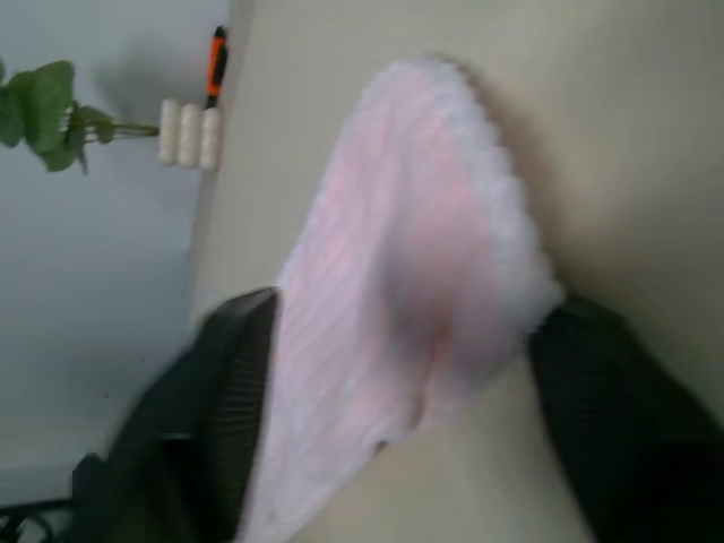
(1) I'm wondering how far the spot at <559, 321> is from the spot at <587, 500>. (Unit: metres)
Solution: Approximately 0.029 meters.
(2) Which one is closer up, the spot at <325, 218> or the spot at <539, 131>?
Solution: The spot at <539, 131>.
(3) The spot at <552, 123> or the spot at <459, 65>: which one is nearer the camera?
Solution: The spot at <552, 123>.
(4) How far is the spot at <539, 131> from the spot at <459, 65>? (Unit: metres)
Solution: Approximately 0.035 meters.
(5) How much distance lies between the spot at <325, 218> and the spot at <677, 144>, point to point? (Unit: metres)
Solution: Approximately 0.134 meters.
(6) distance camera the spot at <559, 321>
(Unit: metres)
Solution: Approximately 0.078 meters.
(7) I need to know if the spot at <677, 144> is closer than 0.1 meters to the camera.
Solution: Yes.
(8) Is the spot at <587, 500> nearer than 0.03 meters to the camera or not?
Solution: No.
